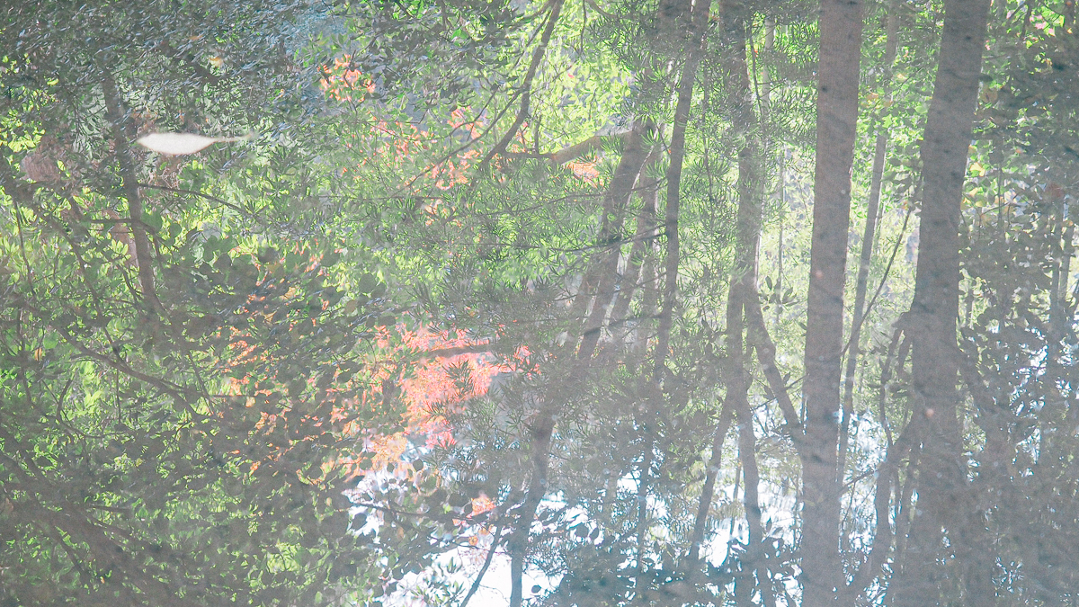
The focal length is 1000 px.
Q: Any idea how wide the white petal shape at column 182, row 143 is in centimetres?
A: 1.2 cm
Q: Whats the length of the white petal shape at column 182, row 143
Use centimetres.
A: 6.5 cm
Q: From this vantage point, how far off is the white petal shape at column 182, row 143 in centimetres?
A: 57.0 cm
